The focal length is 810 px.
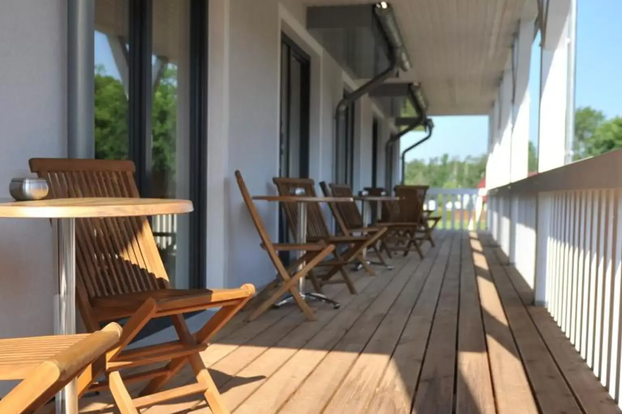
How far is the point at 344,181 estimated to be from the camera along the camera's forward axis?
35.1 ft

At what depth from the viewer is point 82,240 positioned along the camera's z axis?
95.5 inches

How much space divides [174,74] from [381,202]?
5852mm

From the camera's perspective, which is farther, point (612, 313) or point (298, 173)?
point (298, 173)

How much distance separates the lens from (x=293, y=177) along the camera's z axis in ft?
22.1

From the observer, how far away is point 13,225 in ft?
8.19

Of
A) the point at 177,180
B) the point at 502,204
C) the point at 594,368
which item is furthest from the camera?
the point at 502,204

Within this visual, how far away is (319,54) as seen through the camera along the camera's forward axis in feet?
27.2

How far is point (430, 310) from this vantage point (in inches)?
190

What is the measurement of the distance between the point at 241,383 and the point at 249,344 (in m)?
0.77

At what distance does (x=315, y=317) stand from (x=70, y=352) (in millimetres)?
3116

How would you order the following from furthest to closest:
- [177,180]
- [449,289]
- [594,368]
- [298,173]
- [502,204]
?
[502,204] → [298,173] → [449,289] → [177,180] → [594,368]

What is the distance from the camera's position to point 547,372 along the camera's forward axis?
3223 mm

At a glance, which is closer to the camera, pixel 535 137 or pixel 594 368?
pixel 594 368

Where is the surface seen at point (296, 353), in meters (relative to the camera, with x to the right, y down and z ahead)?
(-0.06, 0.63, 3.47)

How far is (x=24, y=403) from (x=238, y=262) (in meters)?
3.99

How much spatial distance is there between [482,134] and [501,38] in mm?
34894

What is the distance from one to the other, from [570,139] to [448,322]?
5.30 feet

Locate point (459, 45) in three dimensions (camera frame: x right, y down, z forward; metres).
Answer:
(1.72, -1.88, 9.75)

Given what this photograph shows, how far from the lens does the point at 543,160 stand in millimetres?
5232

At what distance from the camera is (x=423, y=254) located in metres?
9.23

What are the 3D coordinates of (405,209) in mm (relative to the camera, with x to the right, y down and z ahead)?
(1063, 38, 9329)

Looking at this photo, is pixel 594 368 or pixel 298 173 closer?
pixel 594 368
